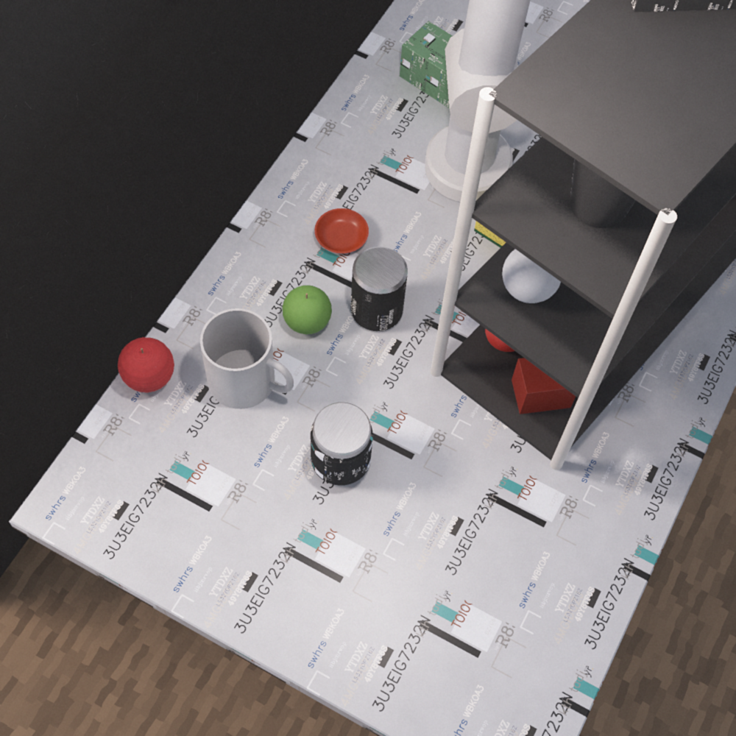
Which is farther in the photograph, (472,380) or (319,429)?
(472,380)

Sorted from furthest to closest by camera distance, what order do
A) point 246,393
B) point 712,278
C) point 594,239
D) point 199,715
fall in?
1. point 199,715
2. point 712,278
3. point 246,393
4. point 594,239

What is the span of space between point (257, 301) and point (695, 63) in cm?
73.1

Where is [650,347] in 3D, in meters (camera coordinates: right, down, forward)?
(0.394, -0.028, 1.641)

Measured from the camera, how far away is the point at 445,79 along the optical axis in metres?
1.791

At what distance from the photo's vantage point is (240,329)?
5.149 ft

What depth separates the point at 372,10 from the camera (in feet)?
9.052

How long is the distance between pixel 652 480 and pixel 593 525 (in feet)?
0.346

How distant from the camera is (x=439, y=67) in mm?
1782

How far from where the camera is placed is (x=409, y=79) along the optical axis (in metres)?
1.850

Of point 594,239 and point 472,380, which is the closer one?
point 594,239

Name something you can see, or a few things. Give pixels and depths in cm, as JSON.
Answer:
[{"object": "ball", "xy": [528, 279], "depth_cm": 139.2}, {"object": "jar", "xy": [341, 444], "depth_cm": 145.6}]

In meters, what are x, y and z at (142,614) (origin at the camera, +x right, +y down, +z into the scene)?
(-0.436, 0.477, 2.273)

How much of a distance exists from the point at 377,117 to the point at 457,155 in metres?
0.184

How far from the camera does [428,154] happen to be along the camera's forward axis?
1.751 m

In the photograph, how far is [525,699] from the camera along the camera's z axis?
141.6 cm

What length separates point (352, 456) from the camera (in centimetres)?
146.1

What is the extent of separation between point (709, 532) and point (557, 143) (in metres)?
1.500
